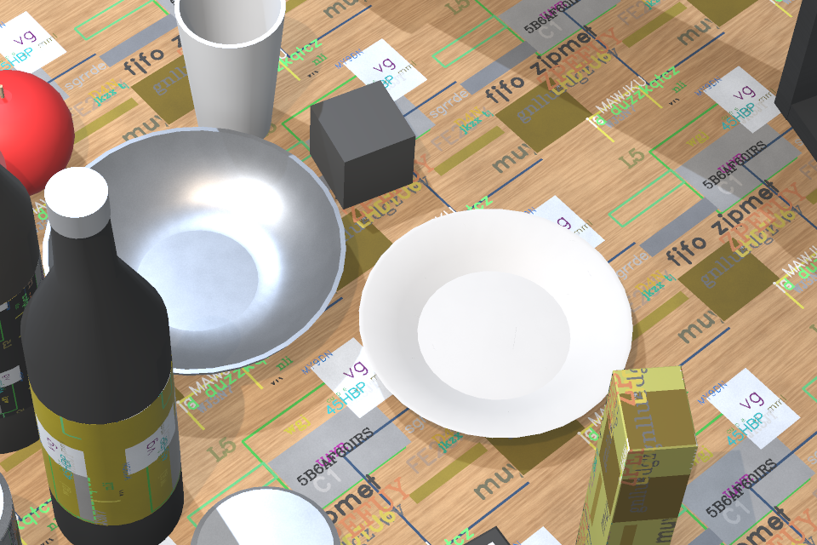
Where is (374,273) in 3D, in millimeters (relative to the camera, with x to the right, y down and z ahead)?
(-21, 1, 1386)

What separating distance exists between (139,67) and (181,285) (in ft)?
0.59

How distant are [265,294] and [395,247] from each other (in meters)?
0.09

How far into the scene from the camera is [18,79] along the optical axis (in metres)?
1.40

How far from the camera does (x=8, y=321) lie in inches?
48.16

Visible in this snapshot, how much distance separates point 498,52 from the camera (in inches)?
59.75

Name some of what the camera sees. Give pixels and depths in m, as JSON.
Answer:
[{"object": "cup", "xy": [231, 71], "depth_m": 1.383}, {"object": "block", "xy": [362, 144], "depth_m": 1.406}]

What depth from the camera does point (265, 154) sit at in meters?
1.42

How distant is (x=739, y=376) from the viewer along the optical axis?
4.521ft

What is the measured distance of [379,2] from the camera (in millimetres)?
1539

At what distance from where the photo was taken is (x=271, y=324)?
4.513ft

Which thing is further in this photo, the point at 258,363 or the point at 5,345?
the point at 258,363

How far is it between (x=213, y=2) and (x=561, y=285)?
0.926ft

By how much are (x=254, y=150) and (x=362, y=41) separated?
5.65 inches

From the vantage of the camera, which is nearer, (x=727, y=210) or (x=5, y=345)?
(x=5, y=345)

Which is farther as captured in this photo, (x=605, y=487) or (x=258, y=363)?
(x=258, y=363)

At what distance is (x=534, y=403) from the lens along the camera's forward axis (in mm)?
1351

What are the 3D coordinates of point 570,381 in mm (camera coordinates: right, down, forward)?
(98, 66, 1360)
